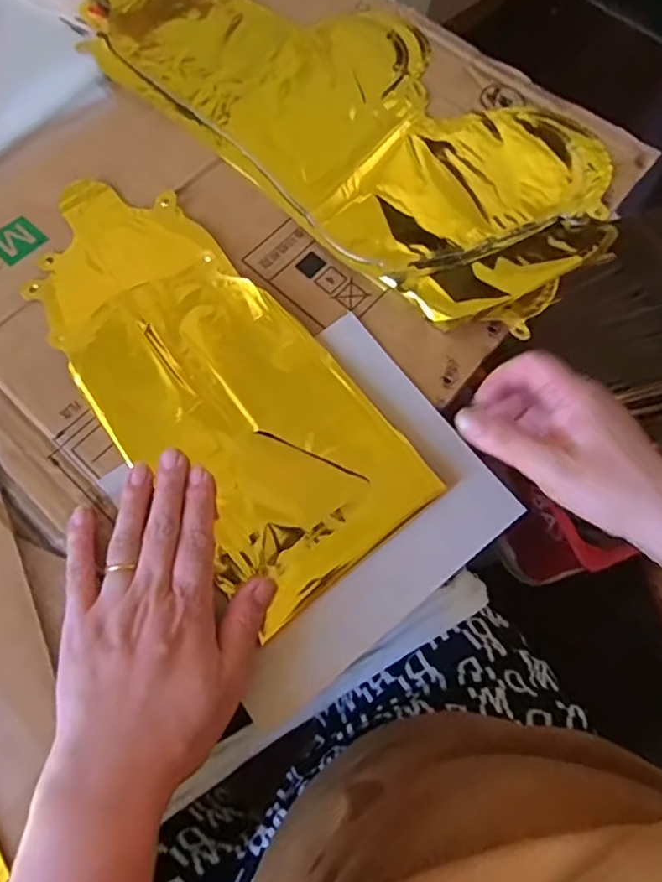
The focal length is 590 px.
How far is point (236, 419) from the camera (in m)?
0.370
